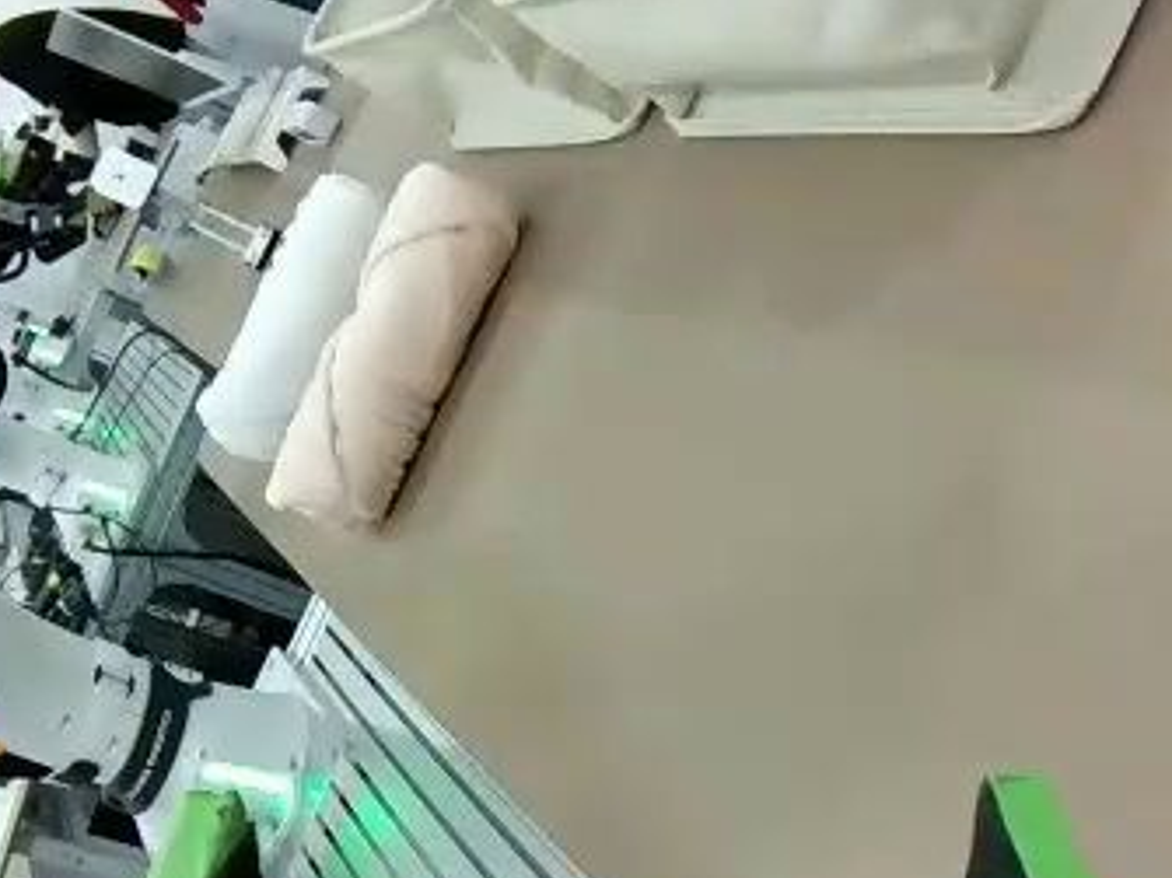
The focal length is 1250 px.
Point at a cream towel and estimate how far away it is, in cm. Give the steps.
Location: (449, 236)
Edges: (314, 516), (474, 182)
Apparent size = √((474 - 314)² + (516 - 182)²) = 370 px
True size ≈ 21.2 cm
Depth = focal length · true size / apparent size = 1250 · 21.2 / 370 = 71.6 cm
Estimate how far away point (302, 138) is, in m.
2.02
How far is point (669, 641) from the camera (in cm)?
47.5
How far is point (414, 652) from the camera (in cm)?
64.0
